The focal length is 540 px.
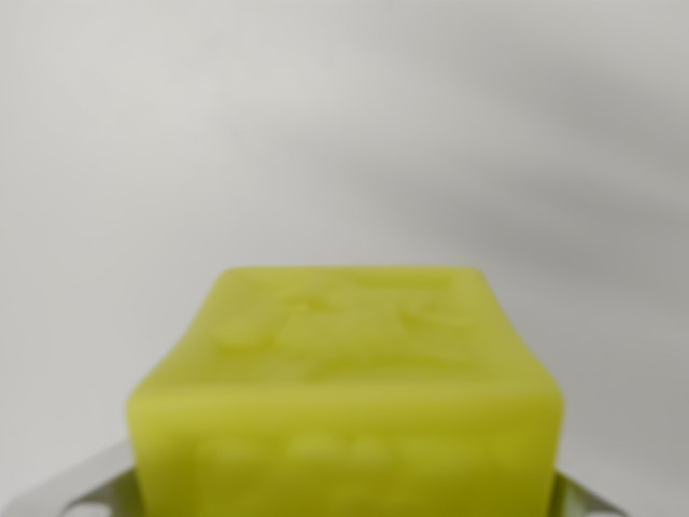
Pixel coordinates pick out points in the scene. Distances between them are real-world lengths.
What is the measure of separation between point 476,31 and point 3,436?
44.0cm

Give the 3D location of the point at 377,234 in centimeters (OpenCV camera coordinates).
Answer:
(1.7, -1.8, 36.9)

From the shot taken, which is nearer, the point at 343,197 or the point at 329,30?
the point at 329,30

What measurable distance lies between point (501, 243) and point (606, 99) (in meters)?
0.110

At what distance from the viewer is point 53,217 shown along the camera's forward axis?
36.3cm

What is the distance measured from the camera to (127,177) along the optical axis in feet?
1.167

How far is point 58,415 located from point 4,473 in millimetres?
71

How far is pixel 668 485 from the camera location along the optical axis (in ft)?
1.409

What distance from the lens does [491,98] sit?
0.343 metres

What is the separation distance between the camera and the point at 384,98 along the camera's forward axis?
0.343 m

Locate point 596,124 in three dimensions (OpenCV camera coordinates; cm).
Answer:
(15.5, -8.6, 34.8)

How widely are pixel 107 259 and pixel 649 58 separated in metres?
0.371

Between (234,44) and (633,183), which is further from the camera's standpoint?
(633,183)

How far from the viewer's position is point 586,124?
34.8cm

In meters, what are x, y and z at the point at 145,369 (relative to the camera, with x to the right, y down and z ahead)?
(-0.150, 0.080, 0.398)

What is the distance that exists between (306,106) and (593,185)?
0.637ft

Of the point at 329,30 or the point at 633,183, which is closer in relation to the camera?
the point at 329,30

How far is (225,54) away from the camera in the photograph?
334 millimetres

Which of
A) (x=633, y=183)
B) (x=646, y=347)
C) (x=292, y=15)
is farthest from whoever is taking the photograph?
(x=646, y=347)

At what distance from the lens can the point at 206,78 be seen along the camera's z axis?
33.8cm

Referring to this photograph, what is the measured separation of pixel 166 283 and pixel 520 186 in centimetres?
24.8

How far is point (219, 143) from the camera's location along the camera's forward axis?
350 mm

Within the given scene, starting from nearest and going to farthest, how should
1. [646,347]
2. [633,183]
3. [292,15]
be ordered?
[292,15] → [633,183] → [646,347]
